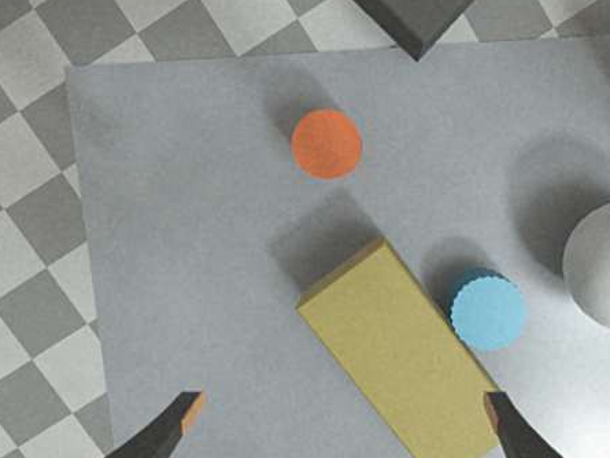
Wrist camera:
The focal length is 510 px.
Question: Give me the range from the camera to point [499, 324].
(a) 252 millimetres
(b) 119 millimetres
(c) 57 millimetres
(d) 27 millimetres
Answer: a

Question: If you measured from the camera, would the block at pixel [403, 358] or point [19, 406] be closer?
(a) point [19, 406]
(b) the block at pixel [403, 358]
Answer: b

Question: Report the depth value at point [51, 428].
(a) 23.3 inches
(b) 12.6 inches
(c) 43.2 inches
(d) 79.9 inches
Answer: b

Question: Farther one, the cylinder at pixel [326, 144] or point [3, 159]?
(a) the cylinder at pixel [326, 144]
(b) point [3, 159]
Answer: b

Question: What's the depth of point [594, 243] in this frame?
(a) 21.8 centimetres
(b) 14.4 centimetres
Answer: a

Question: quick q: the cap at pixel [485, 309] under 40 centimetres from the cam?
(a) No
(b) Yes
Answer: b

